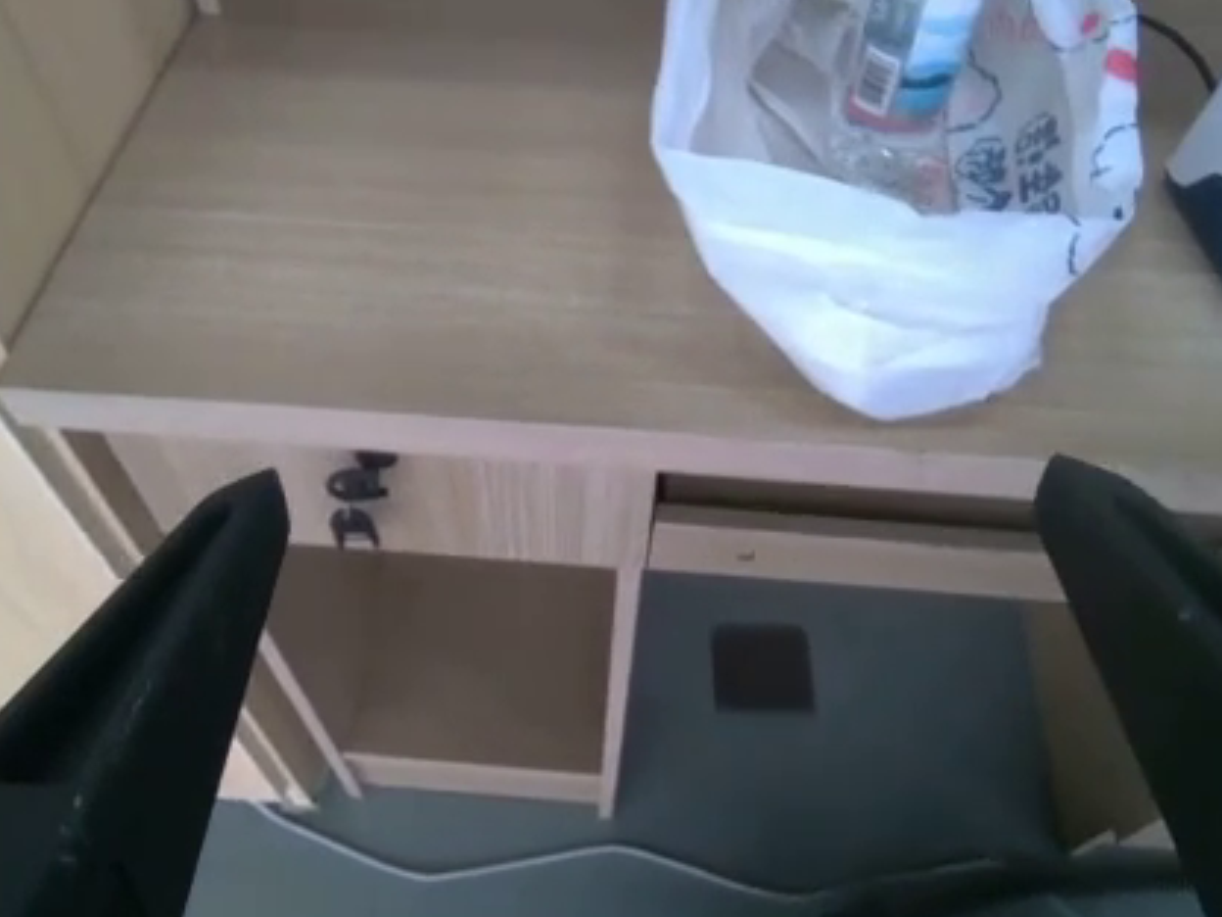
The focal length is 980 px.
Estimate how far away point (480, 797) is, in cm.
104.7
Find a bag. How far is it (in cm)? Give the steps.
Location: (891, 227)
Endpoints: (682, 205), (1132, 205)
Size in pixels = 1132 - 682 = 450 px
True size ≈ 19.6 cm
Distance = focal length * true size / size in pixels = 980 * 19.6 / 450 = 42.7 cm
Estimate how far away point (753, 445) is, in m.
0.43
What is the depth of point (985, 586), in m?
0.55
